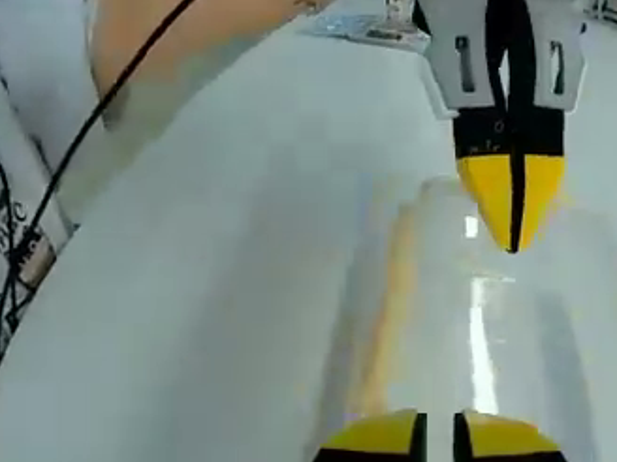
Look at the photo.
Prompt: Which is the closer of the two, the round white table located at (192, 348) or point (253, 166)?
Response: the round white table located at (192, 348)

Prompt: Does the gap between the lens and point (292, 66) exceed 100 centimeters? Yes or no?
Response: no

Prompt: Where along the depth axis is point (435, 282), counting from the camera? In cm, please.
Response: 26.7 centimeters

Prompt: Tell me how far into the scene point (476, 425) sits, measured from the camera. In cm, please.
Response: 9.1 centimeters

